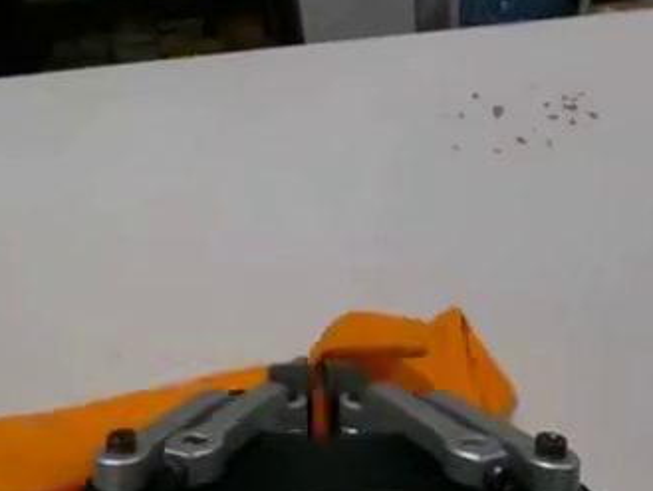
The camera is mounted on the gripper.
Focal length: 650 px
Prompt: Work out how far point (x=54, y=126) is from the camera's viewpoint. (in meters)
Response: Depth: 0.596 m.

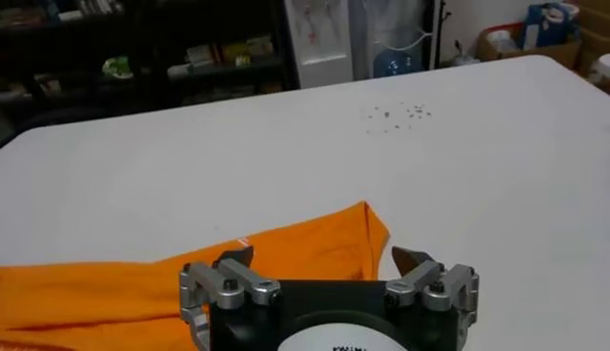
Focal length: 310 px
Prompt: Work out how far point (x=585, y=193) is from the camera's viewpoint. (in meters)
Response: Depth: 0.358 m.

